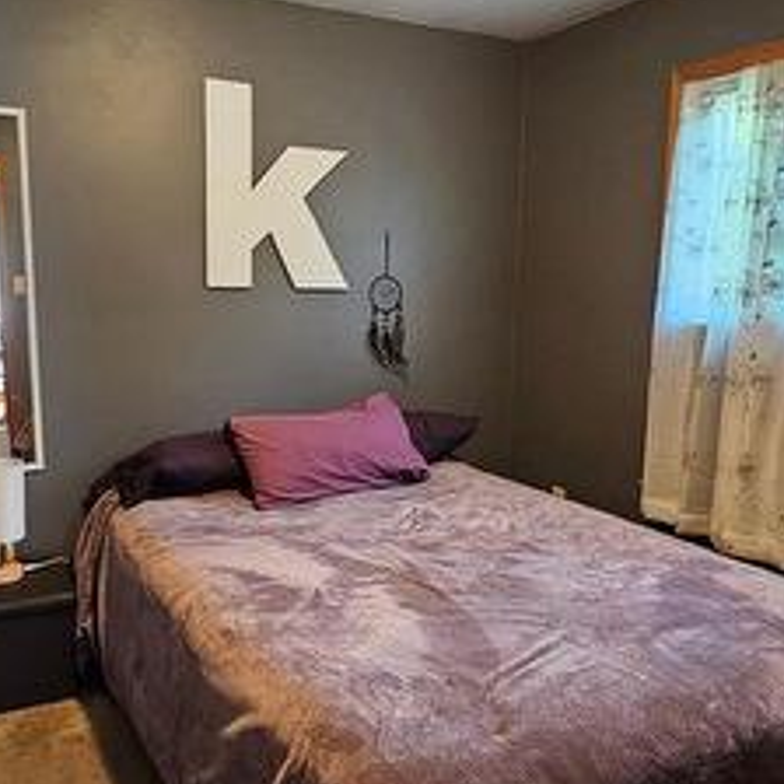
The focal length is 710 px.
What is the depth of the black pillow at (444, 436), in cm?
277.3
